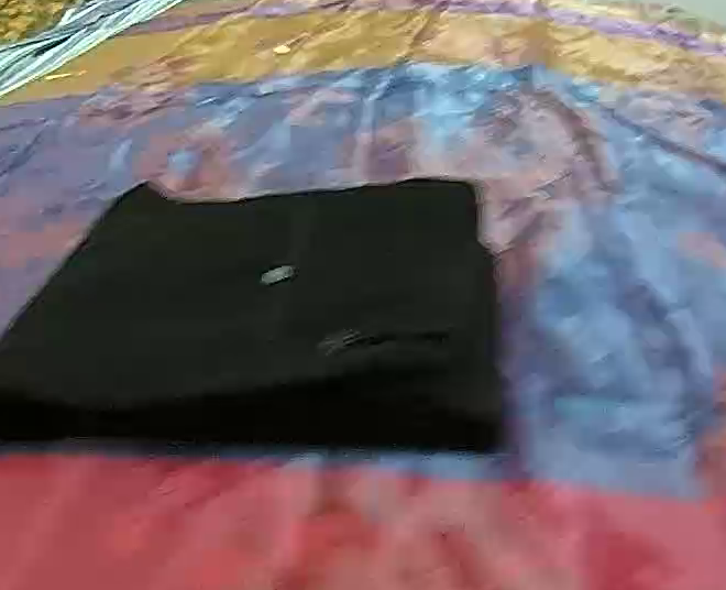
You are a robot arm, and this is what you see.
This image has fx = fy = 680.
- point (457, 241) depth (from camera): 417 millimetres.
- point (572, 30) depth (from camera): 1091 millimetres.
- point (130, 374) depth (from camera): 357 millimetres.
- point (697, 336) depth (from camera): 398 millimetres.
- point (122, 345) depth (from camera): 381 millimetres.
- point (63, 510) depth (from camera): 308 millimetres.
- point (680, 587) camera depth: 253 millimetres.
